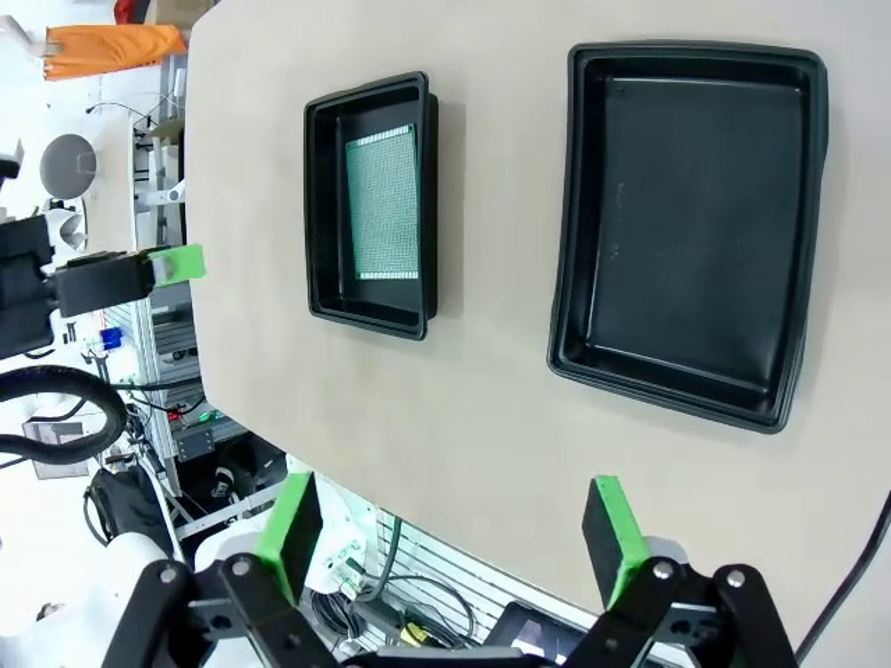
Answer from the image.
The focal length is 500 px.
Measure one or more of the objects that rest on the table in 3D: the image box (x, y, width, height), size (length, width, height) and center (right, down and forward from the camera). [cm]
- black plastic tray: [549, 42, 279, 391], [18.8, 13.5, 3.1], [12.7, -5.8, 23.1] cm
- black plastic tray: [305, 72, 134, 268], [19.0, 13.6, 3.0], [-5.7, -10.0, 37.8] cm

